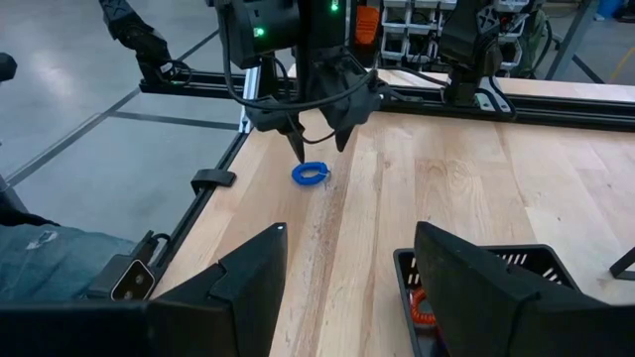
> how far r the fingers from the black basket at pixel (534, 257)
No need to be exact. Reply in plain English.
Distance from the fingertips to the black basket at pixel (534, 257): 29 cm.
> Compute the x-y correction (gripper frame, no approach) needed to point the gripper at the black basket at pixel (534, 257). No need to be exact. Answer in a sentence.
Move the gripper 20 cm right and 13 cm down.
